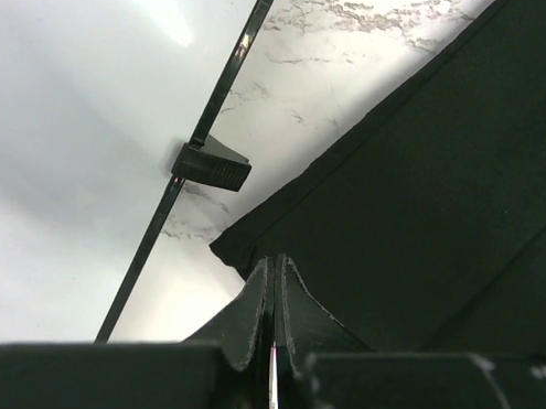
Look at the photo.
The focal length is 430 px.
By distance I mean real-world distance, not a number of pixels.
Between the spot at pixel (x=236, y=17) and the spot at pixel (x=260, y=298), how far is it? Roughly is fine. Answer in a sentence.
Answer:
Measured point to point, the spot at pixel (x=260, y=298) and the spot at pixel (x=236, y=17) are 101 millimeters apart.
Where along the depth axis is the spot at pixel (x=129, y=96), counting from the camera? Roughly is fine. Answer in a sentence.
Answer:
Along the camera's viewing axis, the spot at pixel (x=129, y=96) is 149 millimeters out.
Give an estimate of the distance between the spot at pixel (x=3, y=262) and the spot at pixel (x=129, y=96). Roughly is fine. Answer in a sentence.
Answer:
The spot at pixel (x=3, y=262) and the spot at pixel (x=129, y=96) sit about 77 millimeters from each other.
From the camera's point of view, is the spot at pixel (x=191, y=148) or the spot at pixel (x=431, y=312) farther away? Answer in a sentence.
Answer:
Of the two, the spot at pixel (x=431, y=312) and the spot at pixel (x=191, y=148), the farther is the spot at pixel (x=431, y=312).
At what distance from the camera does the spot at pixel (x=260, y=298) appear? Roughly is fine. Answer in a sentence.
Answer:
The camera sees the spot at pixel (x=260, y=298) at a depth of 104 millimeters.
